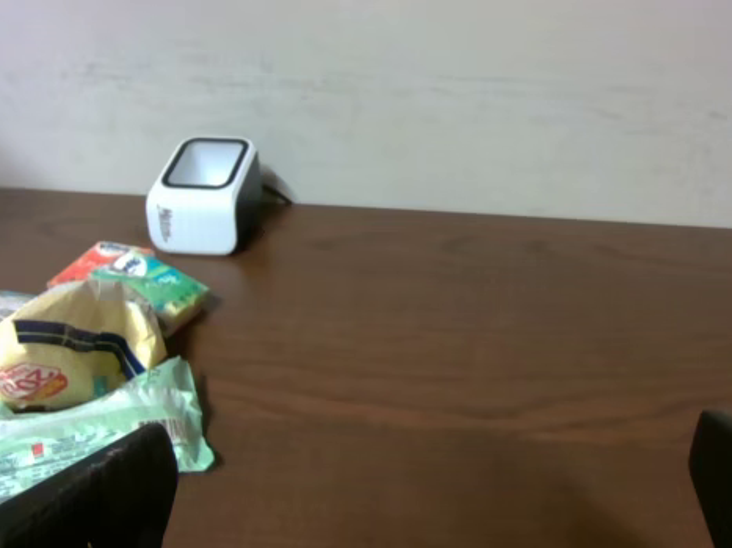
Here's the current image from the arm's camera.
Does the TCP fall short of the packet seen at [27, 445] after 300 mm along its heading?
no

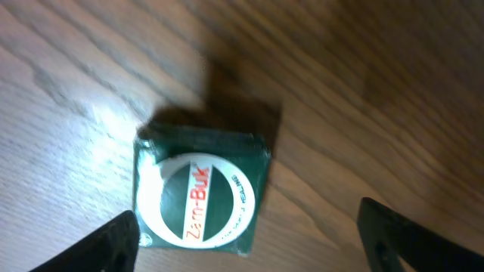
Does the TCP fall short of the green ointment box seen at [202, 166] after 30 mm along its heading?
no

